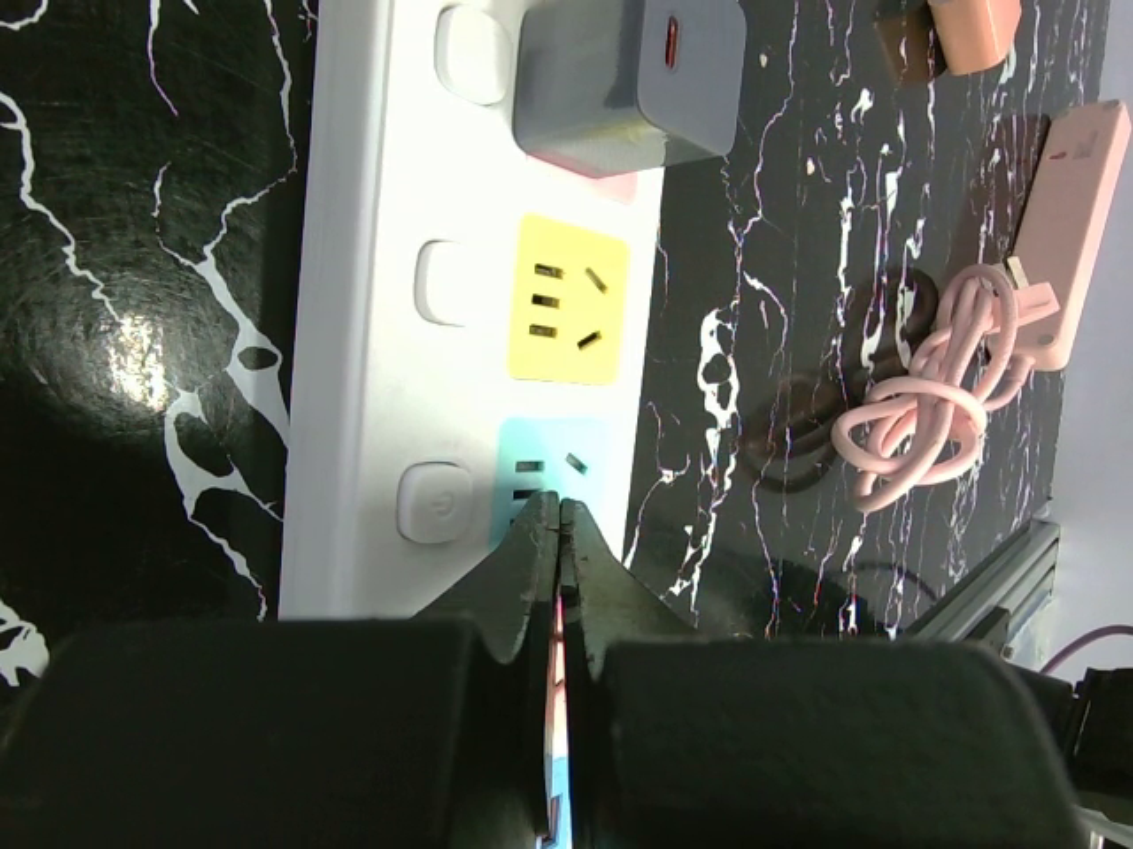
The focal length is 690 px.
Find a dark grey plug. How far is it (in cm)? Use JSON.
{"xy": [627, 87], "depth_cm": 11.3}
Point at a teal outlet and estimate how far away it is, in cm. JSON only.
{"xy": [556, 455], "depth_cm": 15.4}
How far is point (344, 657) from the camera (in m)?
0.034
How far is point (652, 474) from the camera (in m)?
0.228
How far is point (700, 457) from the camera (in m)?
0.246
